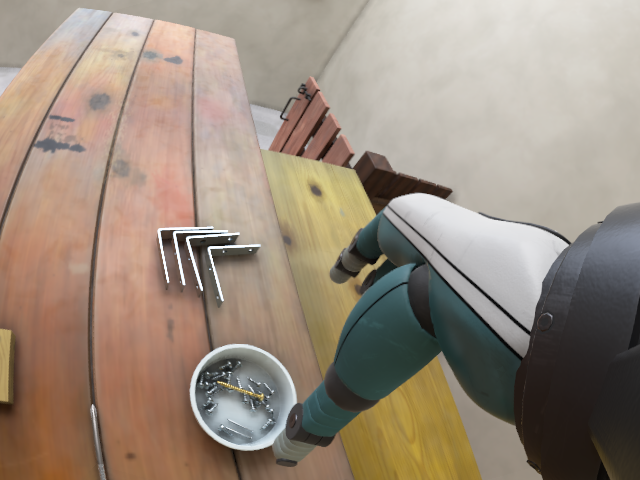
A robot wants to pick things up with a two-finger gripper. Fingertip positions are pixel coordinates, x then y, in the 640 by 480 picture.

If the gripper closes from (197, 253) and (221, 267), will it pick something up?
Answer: Yes

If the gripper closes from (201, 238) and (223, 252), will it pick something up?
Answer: No

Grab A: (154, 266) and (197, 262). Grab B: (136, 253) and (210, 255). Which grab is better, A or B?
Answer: A

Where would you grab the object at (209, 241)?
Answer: [[148, 254], [198, 257]]

